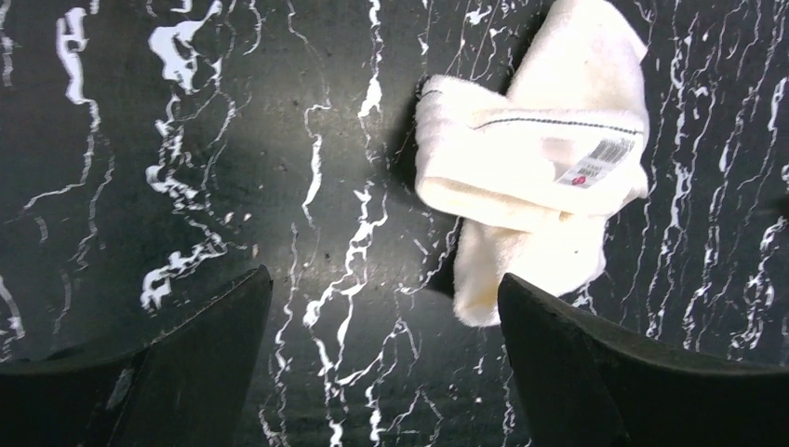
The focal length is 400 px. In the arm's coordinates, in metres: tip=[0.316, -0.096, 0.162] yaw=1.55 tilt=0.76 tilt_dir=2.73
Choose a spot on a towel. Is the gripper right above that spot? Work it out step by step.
Towel: pixel (529, 168)
Going straight down, the gripper lands at: (316, 218)
Offset right in the image ≈ 0.125 m
Offset up in the image ≈ 0.037 m
Image right, in the arm's axes = (cos(yaw), sin(yaw)) = (cos(1.55), sin(1.55)) = (0.021, 1.000)
Image up, in the arm's axes = (-sin(yaw), cos(yaw)) = (-1.000, 0.021)
Move = offset right × image right + offset up × image up = 0.125 × (0.021, 1.000) + 0.037 × (-1.000, 0.021) = (-0.034, 0.126) m
Target = tip + move = (0.316, -0.096) + (-0.034, 0.126) = (0.282, 0.030) m
Distance to move = √((-0.034)² + 0.126²) = 0.131 m
Lined up (within 0.02 m)? 0.131 ≥ 0.02, so no
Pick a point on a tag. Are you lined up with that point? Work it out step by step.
Tag: pixel (604, 158)
Going straight down, the gripper lands at: (316, 218)
Offset right in the image ≈ 0.162 m
Offset up in the image ≈ 0.042 m
Image right, in the arm's axes = (cos(yaw), sin(yaw)) = (cos(1.55), sin(1.55)) = (0.021, 1.000)
Image up, in the arm's axes = (-sin(yaw), cos(yaw)) = (-1.000, 0.021)
Move = offset right × image right + offset up × image up = 0.162 × (0.021, 1.000) + 0.042 × (-1.000, 0.021) = (-0.039, 0.163) m
Target = tip + move = (0.316, -0.096) + (-0.039, 0.163) = (0.277, 0.067) m
Distance to move = √((-0.039)² + 0.163²) = 0.168 m
Lined up (within 0.02 m)? 0.168 ≥ 0.02, so no
